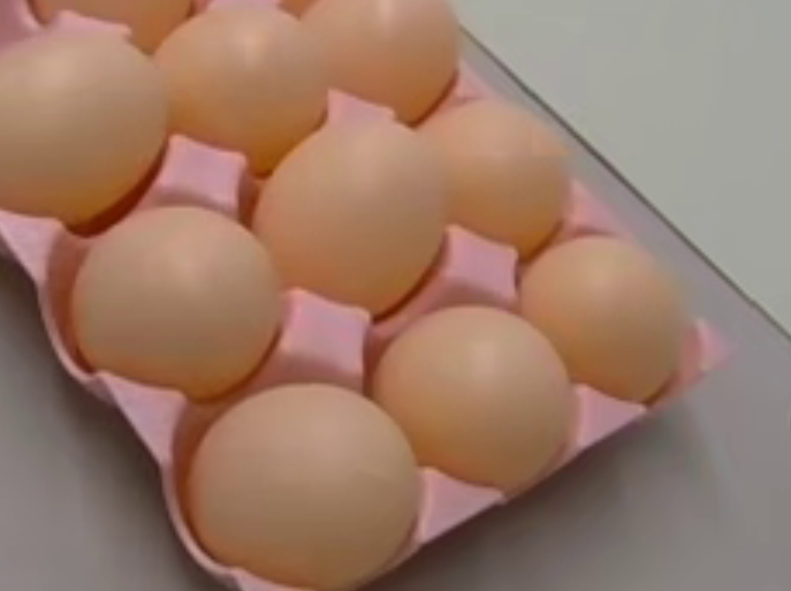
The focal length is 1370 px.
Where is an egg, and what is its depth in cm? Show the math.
Position in the image: (298, 495)
Edges: (198, 449), (411, 520)
Apparent span = √((411 − 198)² + (520 − 449)²) = 225 px
Physical span ≈ 4.1 cm
Distance from the camera = focal length × physical span / apparent span = 1370 × 4.1 / 225 = 25.0 cm
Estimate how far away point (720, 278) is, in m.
0.37
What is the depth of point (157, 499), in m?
0.28
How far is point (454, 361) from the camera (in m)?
0.27
